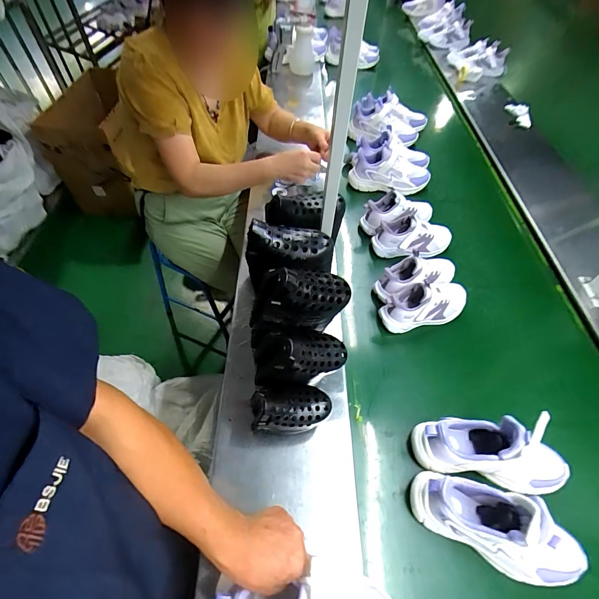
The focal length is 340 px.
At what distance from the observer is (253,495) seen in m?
0.538

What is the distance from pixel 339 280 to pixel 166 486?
363mm

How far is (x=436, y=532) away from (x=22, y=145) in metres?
2.254

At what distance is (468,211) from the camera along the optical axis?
3.275 feet

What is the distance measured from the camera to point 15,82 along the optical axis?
1.884m

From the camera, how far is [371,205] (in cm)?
86.6

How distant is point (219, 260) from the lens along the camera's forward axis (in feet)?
3.521

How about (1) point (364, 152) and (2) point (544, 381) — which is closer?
(2) point (544, 381)

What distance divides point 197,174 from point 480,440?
2.688ft

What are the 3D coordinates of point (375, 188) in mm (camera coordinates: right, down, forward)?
(231, -336, 1020)

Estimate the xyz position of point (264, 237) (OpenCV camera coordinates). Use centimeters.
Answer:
(-5.7, -9.9, 54.3)

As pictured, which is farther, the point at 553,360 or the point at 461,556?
the point at 553,360

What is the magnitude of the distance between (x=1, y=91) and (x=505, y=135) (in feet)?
7.983

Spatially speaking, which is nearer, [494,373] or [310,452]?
[310,452]

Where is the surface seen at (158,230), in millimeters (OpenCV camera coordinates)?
(-439, -217, 1050)

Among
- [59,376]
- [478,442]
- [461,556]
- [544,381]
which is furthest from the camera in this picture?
[544,381]

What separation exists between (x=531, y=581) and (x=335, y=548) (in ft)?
0.954

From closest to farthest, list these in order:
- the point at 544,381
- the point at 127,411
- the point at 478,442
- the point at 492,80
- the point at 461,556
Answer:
the point at 127,411 → the point at 461,556 → the point at 478,442 → the point at 544,381 → the point at 492,80

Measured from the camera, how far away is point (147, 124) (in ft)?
2.549

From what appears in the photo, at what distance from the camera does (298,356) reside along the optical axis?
48.6 cm

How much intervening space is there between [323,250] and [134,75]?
641 mm

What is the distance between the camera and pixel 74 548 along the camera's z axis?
215 mm

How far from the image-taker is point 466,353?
2.420 ft
